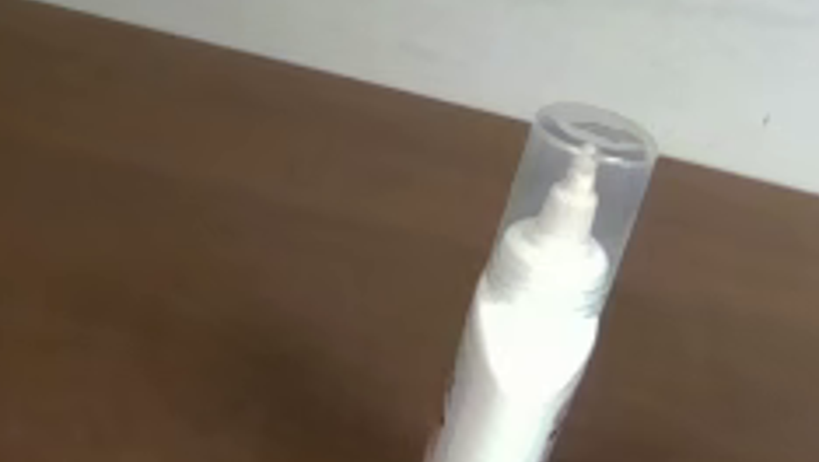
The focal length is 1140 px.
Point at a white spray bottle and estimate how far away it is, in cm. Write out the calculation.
Position in the image: (589, 155)
Opposite edges: (460, 351), (573, 388)
Size in pixels = sqrt((573 - 460)**2 + (388 - 351)**2) = 119 px
Actual size ~ 2.8 cm
Distance from the camera = focal length * actual size / size in pixels = 1140 * 2.8 / 119 = 26.8 cm
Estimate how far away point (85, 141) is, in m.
0.506
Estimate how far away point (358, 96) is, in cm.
61.1
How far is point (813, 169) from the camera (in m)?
0.630
